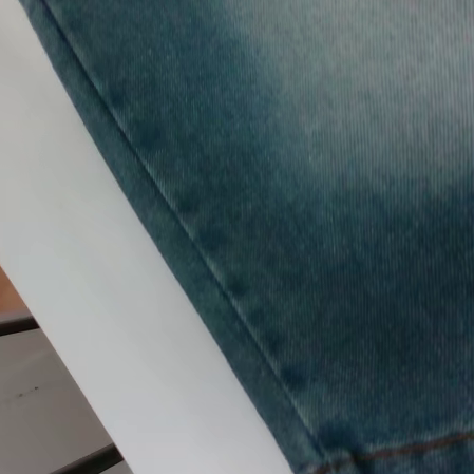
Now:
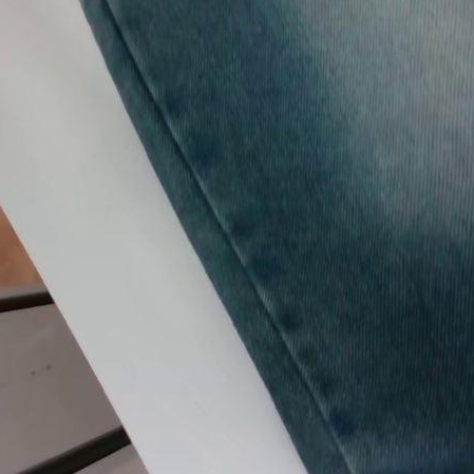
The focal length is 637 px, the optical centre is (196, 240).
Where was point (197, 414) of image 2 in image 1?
[162, 390]
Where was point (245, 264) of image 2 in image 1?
[193, 238]
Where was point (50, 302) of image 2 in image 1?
[35, 325]
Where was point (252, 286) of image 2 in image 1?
[202, 259]
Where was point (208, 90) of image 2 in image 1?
[148, 80]
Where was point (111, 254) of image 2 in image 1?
[71, 247]
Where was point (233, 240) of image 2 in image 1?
[181, 217]
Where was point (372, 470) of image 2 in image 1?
[323, 419]
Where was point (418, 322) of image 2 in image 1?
[352, 273]
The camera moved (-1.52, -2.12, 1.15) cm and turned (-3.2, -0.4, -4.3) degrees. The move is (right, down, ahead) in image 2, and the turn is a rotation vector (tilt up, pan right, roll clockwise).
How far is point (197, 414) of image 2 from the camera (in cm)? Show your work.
In image 1: (162, 390)
Lens distortion: small
With the camera's turn undone = (162, 390) rotated by (3.2, 0.4, 4.3) degrees = (157, 350)
Shift in y = 350 - 414 = -64 px
Pixels from centre = 350 - 240 = 110 px
Depth = (focal length × move down - pixels from centre × move ahead) / shift = (637 × (-2.12) - 110 × 1.15) / (-64) = (-1350.44 - 126.5) / (-64) = -1476.94 / (-64) = 23.1 cm
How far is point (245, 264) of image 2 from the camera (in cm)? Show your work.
In image 1: (193, 238)
Lens distortion: small
With the camera's turn undone = (193, 238) rotated by (3.2, 0.4, 4.3) degrees = (199, 202)
Shift in y = 202 - 264 = -62 px
Pixels from centre = 202 - 240 = -38 px
Depth = (focal length × move down - pixels from centre × move ahead) / shift = (637 × (-2.12) - (-38) × 1.15) / (-62) = (-1350.44 - (-43.7)) / (-62) = -1306.74 / (-62) = 21.1 cm
